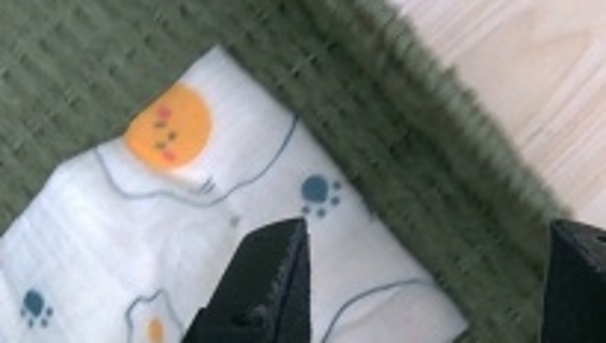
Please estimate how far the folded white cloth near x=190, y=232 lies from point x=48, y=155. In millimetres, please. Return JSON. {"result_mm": 76}
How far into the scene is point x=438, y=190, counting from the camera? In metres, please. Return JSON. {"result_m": 0.240}
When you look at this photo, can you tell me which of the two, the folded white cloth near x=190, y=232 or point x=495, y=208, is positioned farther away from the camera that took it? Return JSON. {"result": "folded white cloth near x=190, y=232"}
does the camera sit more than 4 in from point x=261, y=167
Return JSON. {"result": true}
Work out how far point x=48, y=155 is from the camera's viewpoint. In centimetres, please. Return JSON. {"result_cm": 27.1}
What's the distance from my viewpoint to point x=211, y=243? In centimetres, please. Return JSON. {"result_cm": 23.4}
